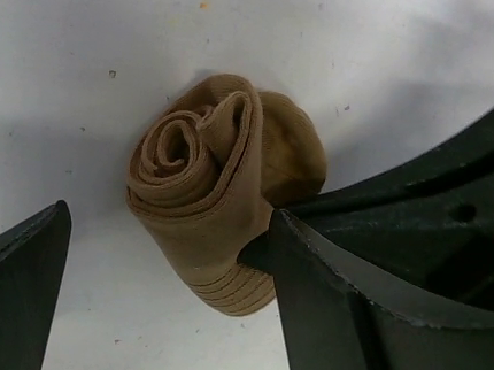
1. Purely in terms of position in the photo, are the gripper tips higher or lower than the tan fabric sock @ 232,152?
The gripper tips are lower in the photo.
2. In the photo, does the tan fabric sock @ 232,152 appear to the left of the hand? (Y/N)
N
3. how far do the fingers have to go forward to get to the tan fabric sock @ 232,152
Close to 0.9 in.
